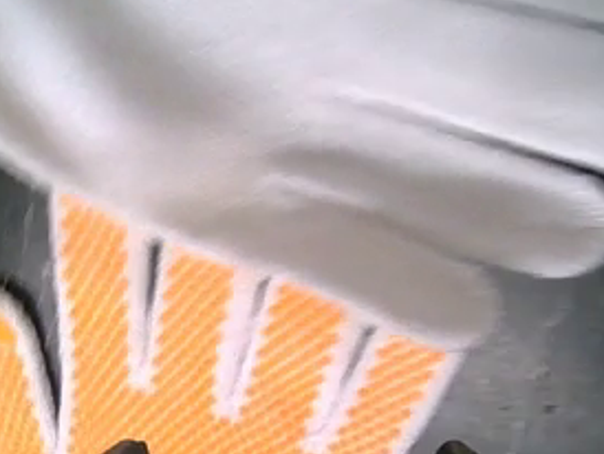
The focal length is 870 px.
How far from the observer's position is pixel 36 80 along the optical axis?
212 mm

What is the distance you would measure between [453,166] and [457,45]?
2.9cm

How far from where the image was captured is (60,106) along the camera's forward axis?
21.2 centimetres

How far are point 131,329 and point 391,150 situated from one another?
94 mm

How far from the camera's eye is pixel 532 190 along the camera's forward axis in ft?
0.686

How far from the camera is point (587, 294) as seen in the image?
215 millimetres

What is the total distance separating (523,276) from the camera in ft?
0.718

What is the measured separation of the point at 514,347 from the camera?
0.226m

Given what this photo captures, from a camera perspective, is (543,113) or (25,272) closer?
(543,113)

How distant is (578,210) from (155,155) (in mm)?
102

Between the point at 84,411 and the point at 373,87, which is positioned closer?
the point at 373,87

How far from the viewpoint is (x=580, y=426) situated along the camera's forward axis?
227mm

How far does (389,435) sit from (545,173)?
84 mm

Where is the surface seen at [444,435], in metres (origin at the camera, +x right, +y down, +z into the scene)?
(0.040, 0.059, 0.240)

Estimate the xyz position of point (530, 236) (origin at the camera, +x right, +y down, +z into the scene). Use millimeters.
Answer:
(56, 3, 212)

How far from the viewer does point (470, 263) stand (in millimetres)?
218
